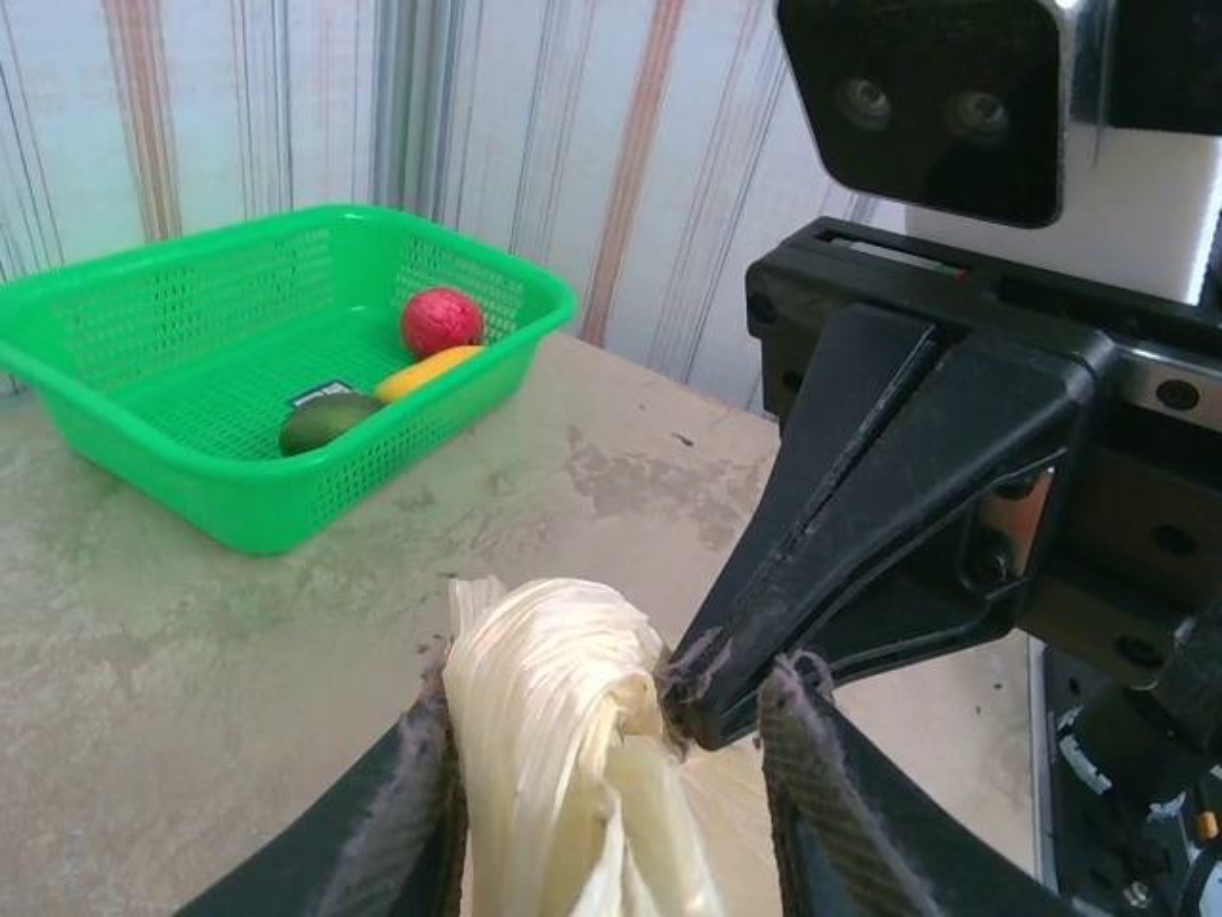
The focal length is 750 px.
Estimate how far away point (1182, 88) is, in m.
0.10
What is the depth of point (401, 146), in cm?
81.2
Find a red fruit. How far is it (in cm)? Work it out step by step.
Pixel: (443, 319)
Edge pixels: (402, 330), (480, 310)
Apparent size = sqrt((480 - 402)^2 + (330 - 310)^2) = 81 px
Physical size: about 6.9 cm
Depth = focal length * physical size / apparent size = 750 * 6.9 / 81 = 63.9 cm
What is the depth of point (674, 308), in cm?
79.1
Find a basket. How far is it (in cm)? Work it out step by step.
Pixel: (172, 354)
Edge pixels: (63, 436), (573, 309)
Apparent size = sqrt((573 - 63)^2 + (436 - 309)^2) = 526 px
Physical size: about 36.6 cm
Depth = focal length * physical size / apparent size = 750 * 36.6 / 526 = 52.2 cm
